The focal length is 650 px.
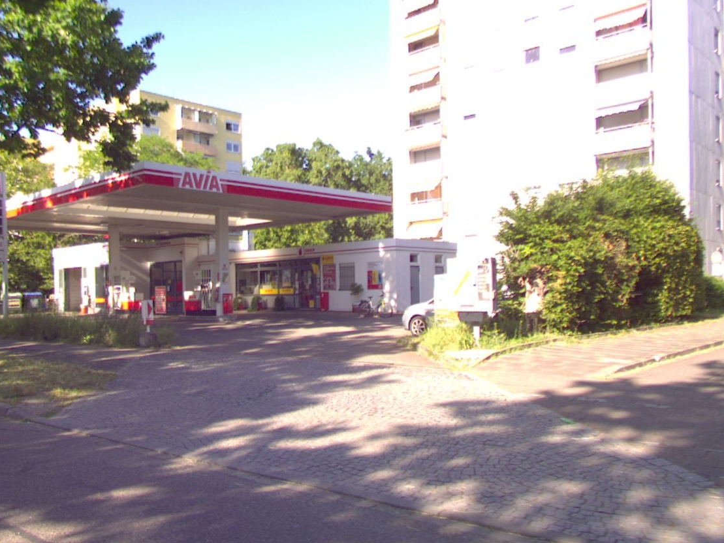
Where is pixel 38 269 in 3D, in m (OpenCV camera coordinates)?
(-24.23, -0.24, 45.93)

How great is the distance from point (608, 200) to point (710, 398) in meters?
11.1

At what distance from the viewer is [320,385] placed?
10212mm

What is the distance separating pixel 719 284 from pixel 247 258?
838 inches

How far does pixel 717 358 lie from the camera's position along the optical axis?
12700 millimetres

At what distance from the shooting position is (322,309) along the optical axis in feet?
103

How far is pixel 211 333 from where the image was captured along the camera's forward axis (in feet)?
66.1

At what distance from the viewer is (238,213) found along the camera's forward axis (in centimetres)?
2972

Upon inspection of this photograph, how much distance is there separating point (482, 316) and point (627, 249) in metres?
6.55

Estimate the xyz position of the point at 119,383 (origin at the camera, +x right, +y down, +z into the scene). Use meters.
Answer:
(-4.16, 1.87, 10.68)

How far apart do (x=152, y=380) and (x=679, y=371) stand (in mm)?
8628

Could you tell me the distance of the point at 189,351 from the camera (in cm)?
1563

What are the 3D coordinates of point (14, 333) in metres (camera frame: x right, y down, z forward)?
(-12.00, 2.06, 20.96)

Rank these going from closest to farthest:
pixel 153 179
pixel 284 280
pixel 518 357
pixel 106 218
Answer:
pixel 518 357 < pixel 153 179 < pixel 106 218 < pixel 284 280

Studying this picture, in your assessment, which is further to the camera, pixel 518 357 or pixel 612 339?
pixel 612 339

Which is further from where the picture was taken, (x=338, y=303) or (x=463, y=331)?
(x=338, y=303)

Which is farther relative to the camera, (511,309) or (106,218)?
(106,218)

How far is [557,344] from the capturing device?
14.0 m

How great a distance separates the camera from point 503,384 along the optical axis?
9.92 metres

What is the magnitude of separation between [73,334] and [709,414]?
16670 millimetres

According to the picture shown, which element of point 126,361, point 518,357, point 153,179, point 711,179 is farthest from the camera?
point 711,179

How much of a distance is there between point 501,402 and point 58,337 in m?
15.5

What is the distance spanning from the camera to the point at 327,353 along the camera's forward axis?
48.2ft
